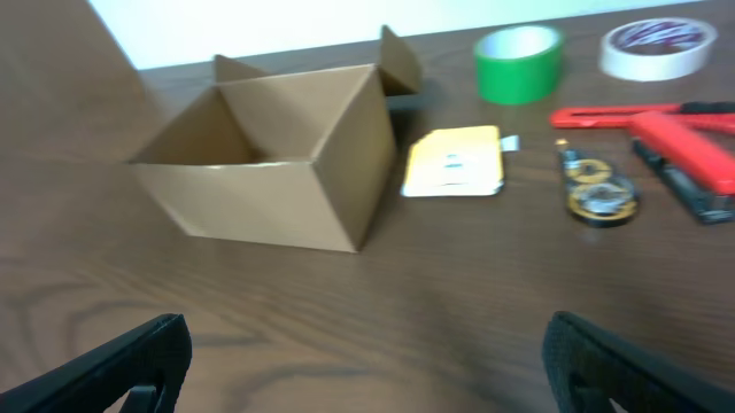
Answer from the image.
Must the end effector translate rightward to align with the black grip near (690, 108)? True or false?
true
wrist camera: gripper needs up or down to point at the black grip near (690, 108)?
up
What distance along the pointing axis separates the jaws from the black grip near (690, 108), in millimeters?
about 244 mm
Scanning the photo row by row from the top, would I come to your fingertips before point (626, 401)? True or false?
true
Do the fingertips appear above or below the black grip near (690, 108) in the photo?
below
